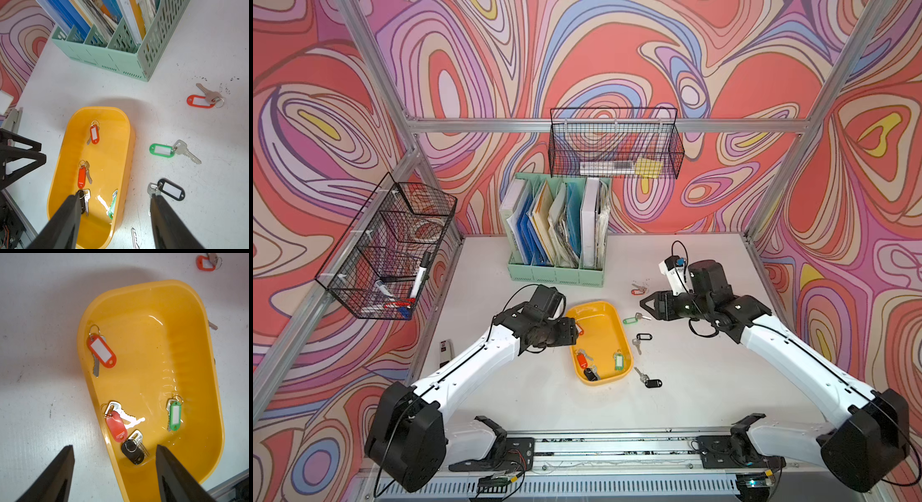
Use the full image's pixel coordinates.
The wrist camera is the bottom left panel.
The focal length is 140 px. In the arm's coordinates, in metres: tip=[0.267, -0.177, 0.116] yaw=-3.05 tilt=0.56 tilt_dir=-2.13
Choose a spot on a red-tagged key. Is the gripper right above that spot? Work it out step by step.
Red-tagged key: pixel (115, 425)
Going straight down, the gripper lands at: (86, 412)
Gap right in the picture ~ 0.040 m
Gap up in the picture ~ -0.020 m
Picture right, in the arm's axes = (cos(yaw), sin(yaw)) = (cos(-3.05), sin(-3.05)) = (-0.996, -0.091)
Picture up, in the arm's axes = (-sin(yaw), cos(yaw)) = (0.091, -0.996)
Move = gap right * picture right + gap up * picture up = 0.040 * (-0.996, -0.091) + (-0.020) * (0.091, -0.996) = (-0.042, 0.016) m
Target = tip + move = (0.267, -0.177) + (-0.042, 0.016) = (0.225, -0.161) m
Length of the move = sqrt((-0.042)**2 + 0.016**2) = 0.045 m
Lined up (within 0.02 m)? 0.045 >= 0.02, so no
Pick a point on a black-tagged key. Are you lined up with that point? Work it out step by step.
Black-tagged key: pixel (132, 452)
Going straight down, the gripper lands at: (86, 412)
Gap right in the picture ~ 0.068 m
Gap up in the picture ~ -0.065 m
Picture right, in the arm's axes = (cos(yaw), sin(yaw)) = (cos(-3.05), sin(-3.05)) = (-0.996, -0.091)
Picture up, in the arm's axes = (-sin(yaw), cos(yaw)) = (0.091, -0.996)
Move = gap right * picture right + gap up * picture up = 0.068 * (-0.996, -0.091) + (-0.065) * (0.091, -0.996) = (-0.074, 0.059) m
Target = tip + move = (0.267, -0.177) + (-0.074, 0.059) = (0.193, -0.118) m
Length of the move = sqrt((-0.074)**2 + 0.059**2) = 0.095 m
Lined up (within 0.02 m)? 0.095 >= 0.02, so no
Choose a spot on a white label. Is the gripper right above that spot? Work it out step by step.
White label: pixel (101, 351)
Going straight down, the gripper lands at: (86, 412)
Gap right in the picture ~ 0.018 m
Gap up in the picture ~ 0.079 m
Picture right, in the arm's axes = (cos(yaw), sin(yaw)) = (cos(-3.05), sin(-3.05)) = (-0.996, -0.091)
Picture up, in the arm's axes = (-sin(yaw), cos(yaw)) = (0.091, -0.996)
Move = gap right * picture right + gap up * picture up = 0.018 * (-0.996, -0.091) + 0.079 * (0.091, -0.996) = (-0.011, -0.080) m
Target = tip + move = (0.267, -0.177) + (-0.011, -0.080) = (0.256, -0.257) m
Length of the move = sqrt((-0.011)**2 + (-0.080)**2) = 0.081 m
Lined up (within 0.02 m)? 0.081 >= 0.02, so no
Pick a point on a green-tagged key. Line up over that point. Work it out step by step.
Green-tagged key: pixel (174, 416)
Going straight down, the gripper lands at: (86, 412)
Gap right in the picture ~ 0.149 m
Gap up in the picture ~ -0.019 m
Picture right, in the arm's axes = (cos(yaw), sin(yaw)) = (cos(-3.05), sin(-3.05)) = (-0.996, -0.091)
Picture up, in the arm's axes = (-sin(yaw), cos(yaw)) = (0.091, -0.996)
Move = gap right * picture right + gap up * picture up = 0.149 * (-0.996, -0.091) + (-0.019) * (0.091, -0.996) = (-0.150, 0.005) m
Target = tip + move = (0.267, -0.177) + (-0.150, 0.005) = (0.117, -0.172) m
Length of the move = sqrt((-0.150)**2 + 0.005**2) = 0.150 m
Already lined up (within 0.02 m)? 0.150 >= 0.02, so no
